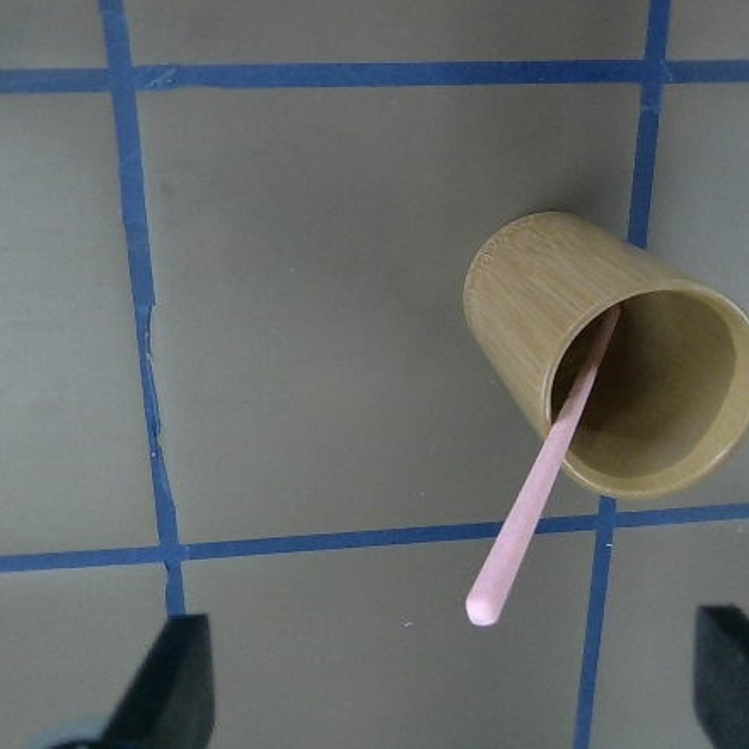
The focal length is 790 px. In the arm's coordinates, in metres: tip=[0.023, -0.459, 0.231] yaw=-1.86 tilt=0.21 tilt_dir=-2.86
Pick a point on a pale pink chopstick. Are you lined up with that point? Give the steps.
Pale pink chopstick: pixel (493, 582)
Going straight down, the gripper lands at: (358, 323)
Gap right in the image ≈ 0.017 m
Gap up in the image ≈ -0.013 m
Image right, in the arm's axes = (cos(yaw), sin(yaw)) = (cos(-1.86), sin(-1.86)) = (-0.285, -0.958)
Image up, in the arm's axes = (-sin(yaw), cos(yaw)) = (0.958, -0.285)
Move = gap right * image right + gap up * image up = 0.017 * (-0.285, -0.958) + (-0.013) * (0.958, -0.285) = (-0.017, -0.013) m
New position = tip + move = (0.023, -0.459) + (-0.017, -0.013) = (0.006, -0.472) m
Length of the move = sqrt((-0.017)^2 + (-0.013)^2) = 0.021 m
Lined up (within 0.02 m)? 0.021 >= 0.02, so no
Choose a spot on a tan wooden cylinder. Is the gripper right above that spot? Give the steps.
Tan wooden cylinder: pixel (676, 398)
Going straight down, the gripper lands at: (358, 323)
Gap right in the image ≈ 0.120 m
Gap up in the image ≈ -0.012 m
Image right, in the arm's axes = (cos(yaw), sin(yaw)) = (cos(-1.86), sin(-1.86)) = (-0.285, -0.958)
Image up, in the arm's axes = (-sin(yaw), cos(yaw)) = (0.958, -0.285)
Move = gap right * image right + gap up * image up = 0.120 * (-0.285, -0.958) + (-0.012) * (0.958, -0.285) = (-0.046, -0.112) m
New position = tip + move = (0.023, -0.459) + (-0.046, -0.112) = (-0.023, -0.571) m
Length of the move = sqrt((-0.046)^2 + (-0.112)^2) = 0.121 m
Lined up (within 0.02 m)? 0.121 >= 0.02, so no
